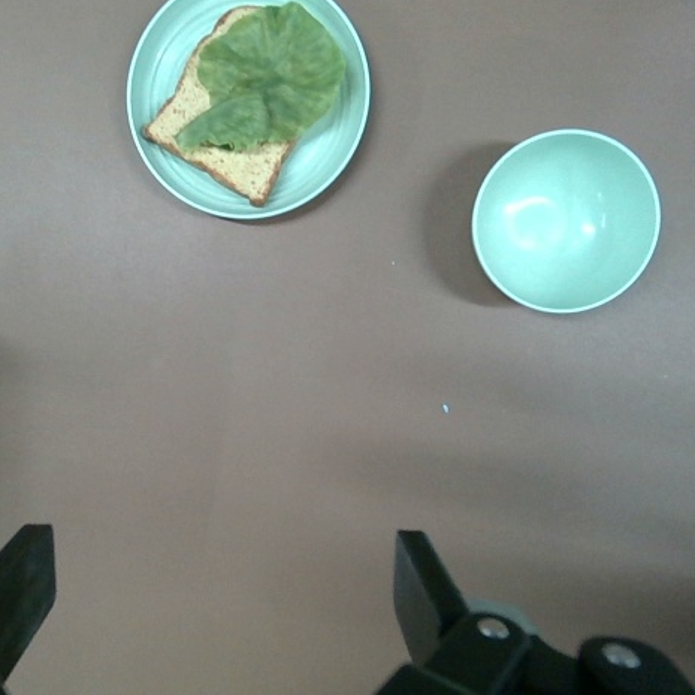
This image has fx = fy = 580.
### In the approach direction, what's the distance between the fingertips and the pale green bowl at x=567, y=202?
315 millimeters

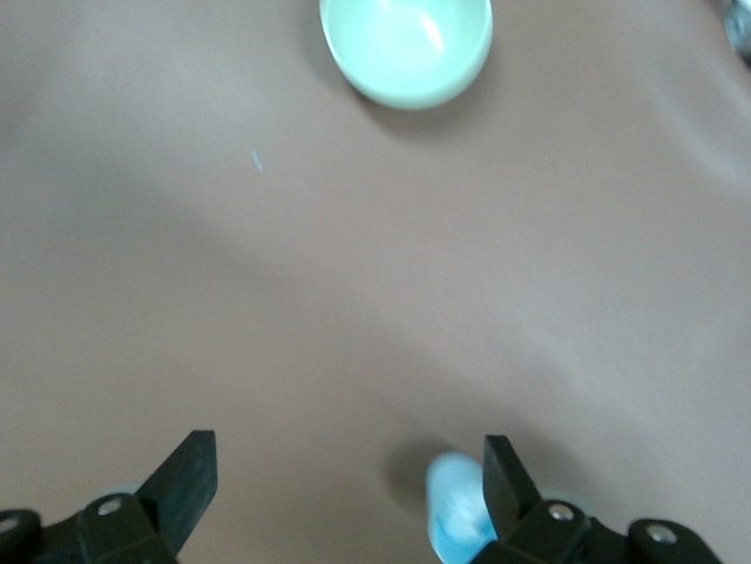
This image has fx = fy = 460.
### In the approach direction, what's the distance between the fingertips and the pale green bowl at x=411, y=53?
260 millimeters

